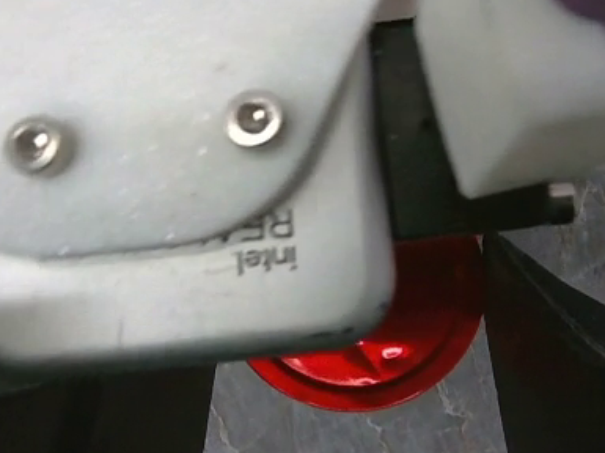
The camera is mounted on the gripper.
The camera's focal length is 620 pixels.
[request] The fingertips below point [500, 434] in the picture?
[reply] no
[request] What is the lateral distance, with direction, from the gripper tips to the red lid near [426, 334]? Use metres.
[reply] 0.017 metres to the right
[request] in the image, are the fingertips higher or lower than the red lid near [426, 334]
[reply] higher
